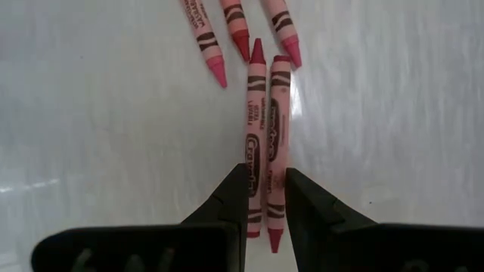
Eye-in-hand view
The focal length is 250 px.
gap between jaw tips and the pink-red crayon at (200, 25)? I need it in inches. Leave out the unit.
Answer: 3.2
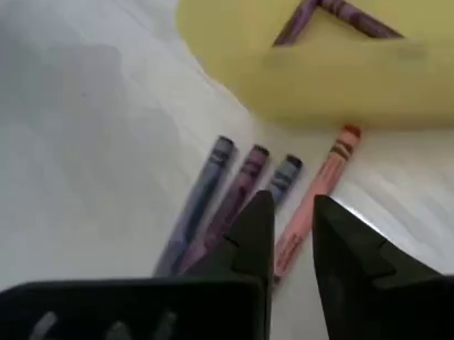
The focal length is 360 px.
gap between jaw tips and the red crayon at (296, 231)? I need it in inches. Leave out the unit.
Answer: 2.3
